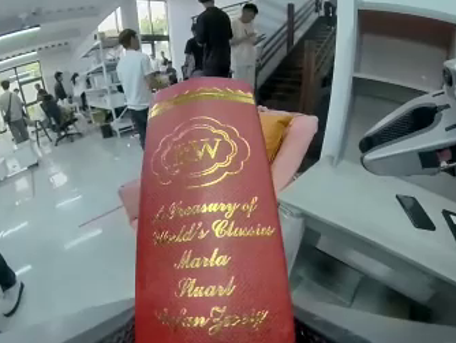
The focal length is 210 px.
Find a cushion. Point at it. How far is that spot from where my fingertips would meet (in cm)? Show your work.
Where the fingertips would meet: at (226, 291), depth ≈ 11.0 cm
Cushion: at (276, 123), depth ≈ 76.0 cm
Ahead = object depth - fingertip depth = 76.0 - 11.0 = 65.0 cm
Right of the fingertips ≈ 24.1 cm
Down from the fingertips ≈ -33.4 cm
Total distance = sqrt(ahead^2 + right^2 + down^2) = sqrt(65.0^2 + 24.1^2 + (-33.4)^2) = 77.0 cm
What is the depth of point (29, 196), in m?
2.135
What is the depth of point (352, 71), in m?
0.543
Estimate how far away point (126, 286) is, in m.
1.146
